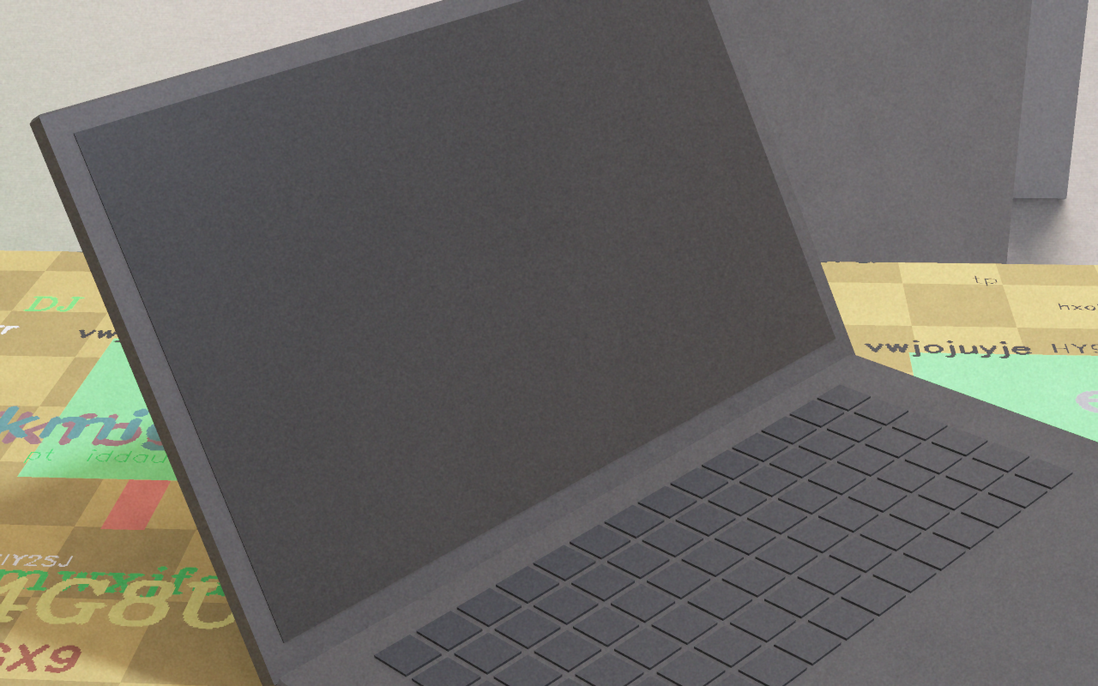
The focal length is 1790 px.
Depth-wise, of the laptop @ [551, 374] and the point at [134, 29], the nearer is the laptop @ [551, 374].
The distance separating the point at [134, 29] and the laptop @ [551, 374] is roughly 398.8 cm.
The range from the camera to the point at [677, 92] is 75.5 cm.
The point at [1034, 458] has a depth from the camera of 70.8 cm.
